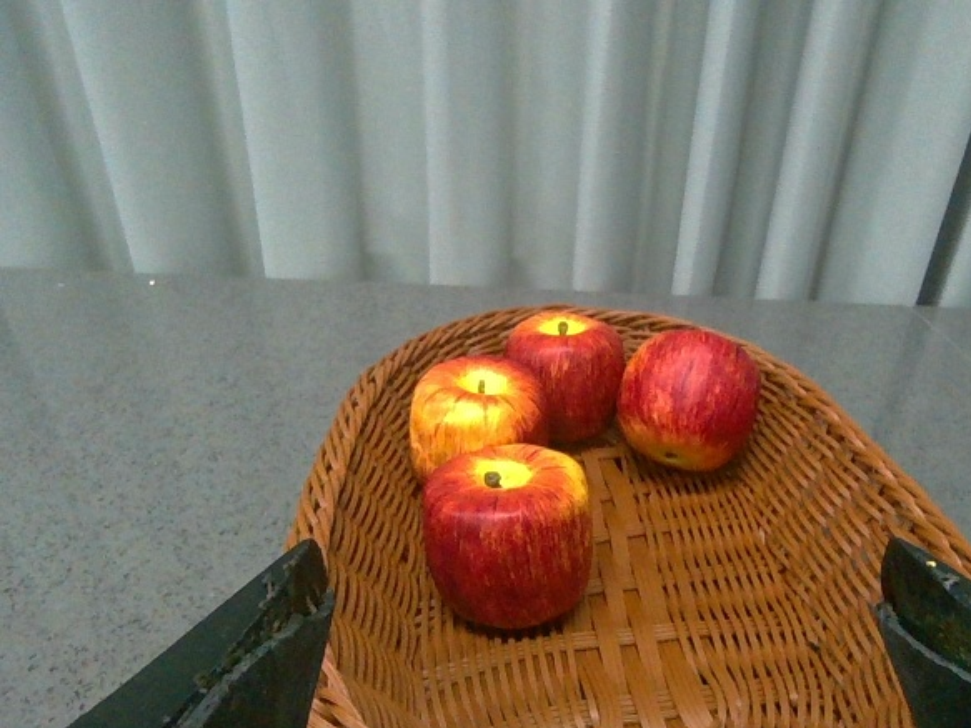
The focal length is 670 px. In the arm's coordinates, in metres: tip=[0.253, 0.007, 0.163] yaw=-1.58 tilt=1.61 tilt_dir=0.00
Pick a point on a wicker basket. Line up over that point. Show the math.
Wicker basket: pixel (720, 667)
Going straight down, the gripper lands: below the image
Error right in the image ≈ 0.067 m
Error up in the image ≈ 0.099 m
Image right, in the arm's axes = (cos(yaw), sin(yaw)) = (cos(-1.58), sin(-1.58)) = (-0.009, -1.000)
Image up, in the arm's axes = (-sin(yaw), cos(yaw)) = (1.000, -0.009)
Move = error right × image right + error up × image up = 0.067 × (-0.009, -1.000) + 0.099 × (1.000, -0.009) = (0.098, -0.068) m
Target = tip + move = (0.253, 0.007) + (0.098, -0.068) = (0.351, -0.061) m
Length of the move = √(0.098² + (-0.068)²) = 0.119 m
Already lined up (within 0.02 m)? 0.119 ≥ 0.02, so no
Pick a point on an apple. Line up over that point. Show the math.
Apple: pixel (505, 508)
Going straight down, the gripper lands: below the image
Error right in the image ≈ -0.016 m
Error up in the image ≈ 0.114 m
Image right, in the arm's axes = (cos(yaw), sin(yaw)) = (cos(-1.58), sin(-1.58)) = (-0.009, -1.000)
Image up, in the arm's axes = (-sin(yaw), cos(yaw)) = (1.000, -0.009)
Move = error right × image right + error up × image up = -0.016 × (-0.009, -1.000) + 0.114 × (1.000, -0.009) = (0.114, 0.015) m
Target = tip + move = (0.253, 0.007) + (0.114, 0.015) = (0.367, 0.022) m
Length of the move = √(0.114² + 0.015²) = 0.115 m
Already lined up (within 0.02 m)? 0.115 ≥ 0.02, so no
